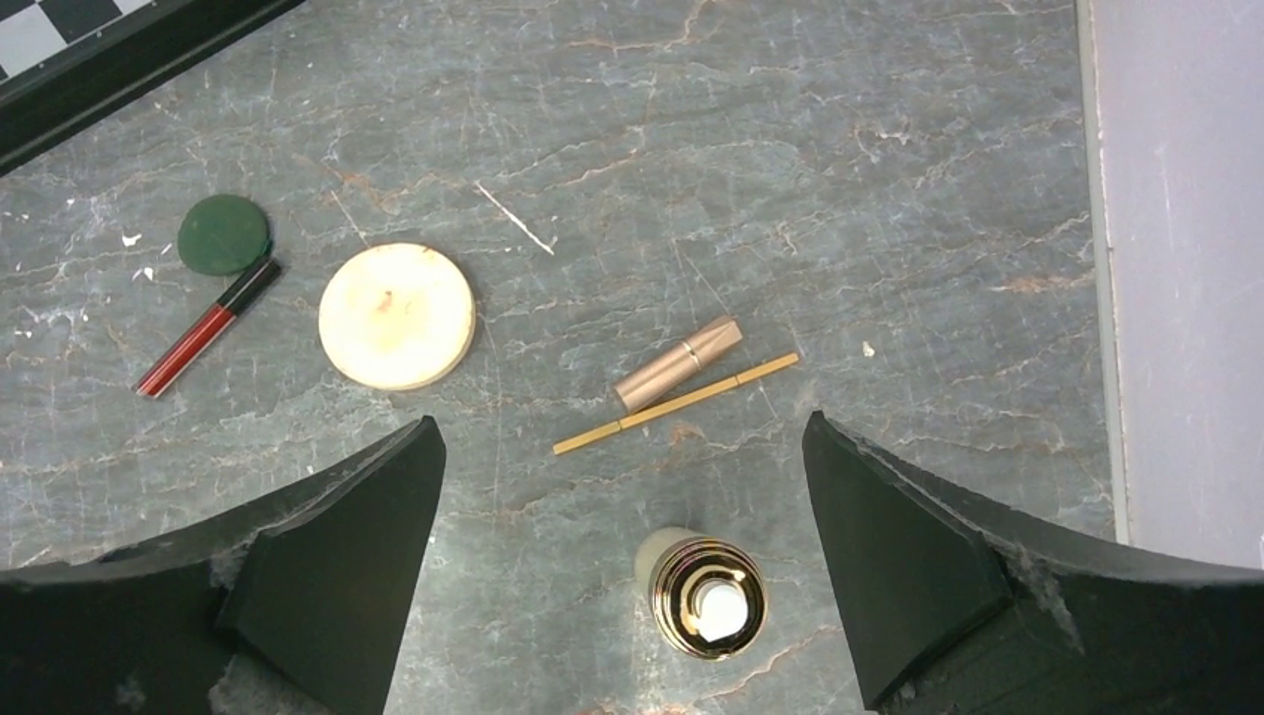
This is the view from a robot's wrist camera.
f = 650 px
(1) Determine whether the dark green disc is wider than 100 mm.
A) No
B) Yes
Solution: A)
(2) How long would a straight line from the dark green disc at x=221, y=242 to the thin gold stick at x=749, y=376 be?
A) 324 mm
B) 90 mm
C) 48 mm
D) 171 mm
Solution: A)
